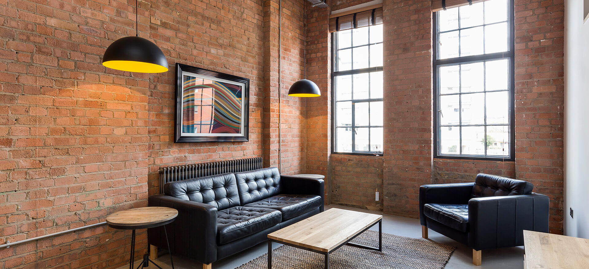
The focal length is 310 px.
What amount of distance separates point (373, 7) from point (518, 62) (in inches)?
92.1

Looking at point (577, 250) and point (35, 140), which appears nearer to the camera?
point (577, 250)

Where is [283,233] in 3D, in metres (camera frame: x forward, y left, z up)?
(2.67, 0.09, -0.86)

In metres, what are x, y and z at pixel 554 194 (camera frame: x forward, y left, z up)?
(3.79, -3.22, -0.74)

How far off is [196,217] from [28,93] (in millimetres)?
1632

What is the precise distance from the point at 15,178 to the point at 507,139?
5.42 m

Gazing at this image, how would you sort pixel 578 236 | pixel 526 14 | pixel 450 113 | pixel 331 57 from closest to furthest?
pixel 578 236 < pixel 526 14 < pixel 450 113 < pixel 331 57

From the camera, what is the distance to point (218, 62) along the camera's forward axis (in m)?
4.12

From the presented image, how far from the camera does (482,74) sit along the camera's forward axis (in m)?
4.42

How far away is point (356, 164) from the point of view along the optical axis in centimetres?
539

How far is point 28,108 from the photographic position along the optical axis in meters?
2.38

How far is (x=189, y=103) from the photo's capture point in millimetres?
3715

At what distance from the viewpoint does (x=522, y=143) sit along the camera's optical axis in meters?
3.96

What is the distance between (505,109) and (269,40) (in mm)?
3593

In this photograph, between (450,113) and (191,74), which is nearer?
(191,74)

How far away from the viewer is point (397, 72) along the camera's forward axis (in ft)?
16.0

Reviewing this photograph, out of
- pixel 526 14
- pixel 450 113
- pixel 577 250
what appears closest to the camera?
pixel 577 250

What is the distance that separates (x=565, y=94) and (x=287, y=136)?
3.78m

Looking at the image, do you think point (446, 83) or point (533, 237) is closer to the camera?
point (533, 237)

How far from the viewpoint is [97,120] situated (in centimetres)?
277

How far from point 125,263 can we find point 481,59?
5.12 metres

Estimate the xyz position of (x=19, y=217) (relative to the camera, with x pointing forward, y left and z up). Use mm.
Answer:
(2328, 2098, -631)

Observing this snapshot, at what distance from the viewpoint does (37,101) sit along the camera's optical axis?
242 cm
